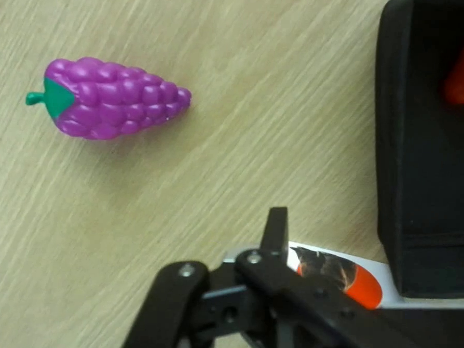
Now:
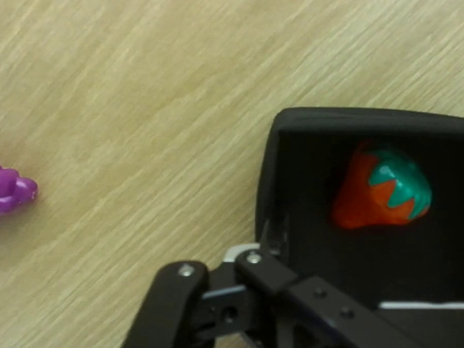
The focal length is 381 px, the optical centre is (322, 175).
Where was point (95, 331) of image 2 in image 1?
[243, 216]
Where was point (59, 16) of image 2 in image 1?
out of view
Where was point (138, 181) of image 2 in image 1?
[267, 83]
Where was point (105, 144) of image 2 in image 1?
[238, 53]
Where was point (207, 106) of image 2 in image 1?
[321, 6]
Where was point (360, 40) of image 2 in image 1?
out of view
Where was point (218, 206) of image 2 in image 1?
[336, 99]
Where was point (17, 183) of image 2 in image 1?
[178, 92]
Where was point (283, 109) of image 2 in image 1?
out of view
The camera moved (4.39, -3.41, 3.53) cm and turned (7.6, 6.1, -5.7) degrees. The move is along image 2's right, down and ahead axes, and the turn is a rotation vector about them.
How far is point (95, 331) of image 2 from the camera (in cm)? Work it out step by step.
Same point in image 1: (243, 216)
Lens distortion: small
Without the rotation = (243, 216) rotated by (-7.6, -6.1, 5.7) degrees = (191, 259)
Disparity in x = 191 - 95 = 96 px
Pixels from centre = 191 - 322 = -131 px
Depth = (focal length · move right - pixels from centre · move ahead) / disparity = (381 · 4.39 - (-131) · 3.53) / 96 = (1672.59 - (-462.43)) / 96 = 2135.02 / 96 = 22.2 cm
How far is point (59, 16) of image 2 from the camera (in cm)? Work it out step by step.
Same point in image 1: out of view, so can't triangulate
Depth ≈ 18.5 cm
